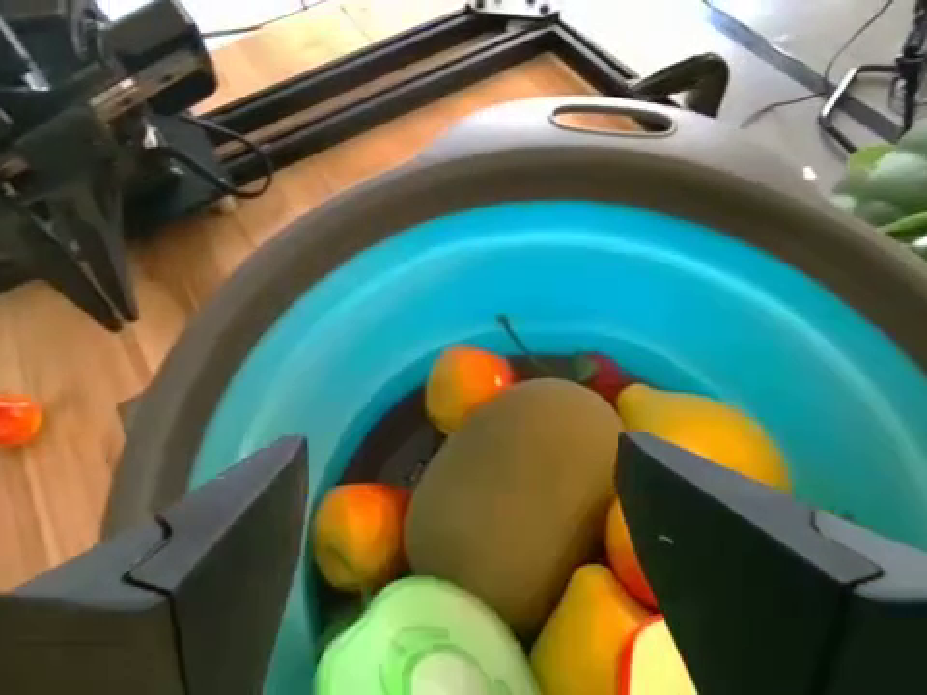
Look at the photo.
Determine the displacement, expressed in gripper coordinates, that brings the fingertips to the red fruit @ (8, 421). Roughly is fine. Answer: left: 10 inches, down: 5 inches, forward: 9 inches
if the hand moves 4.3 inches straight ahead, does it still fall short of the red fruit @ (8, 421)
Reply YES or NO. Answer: YES
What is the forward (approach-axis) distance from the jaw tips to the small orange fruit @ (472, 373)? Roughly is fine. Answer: 3 inches
